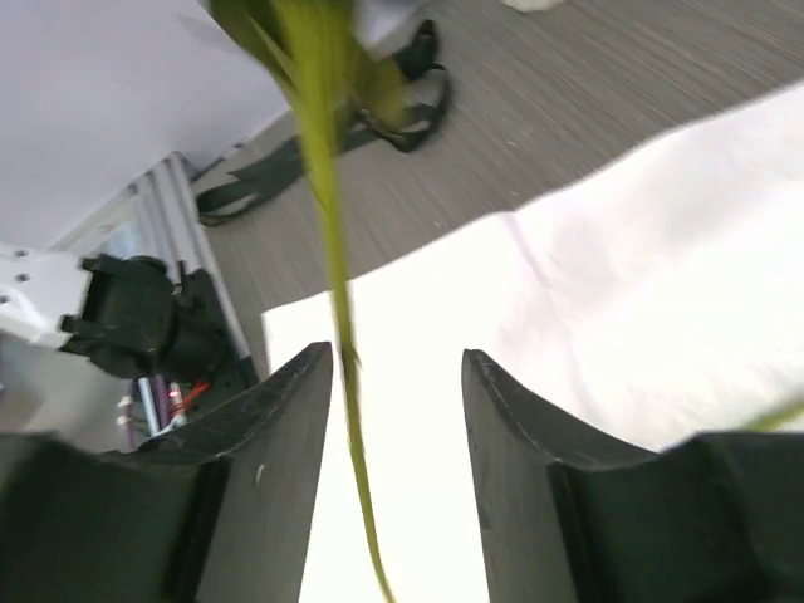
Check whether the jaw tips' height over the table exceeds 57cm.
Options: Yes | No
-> No
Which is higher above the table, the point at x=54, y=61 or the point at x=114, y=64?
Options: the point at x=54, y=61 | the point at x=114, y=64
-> the point at x=54, y=61
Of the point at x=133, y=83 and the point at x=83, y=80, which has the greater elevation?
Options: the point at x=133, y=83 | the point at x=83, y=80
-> the point at x=83, y=80
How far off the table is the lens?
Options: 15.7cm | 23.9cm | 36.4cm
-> 36.4cm
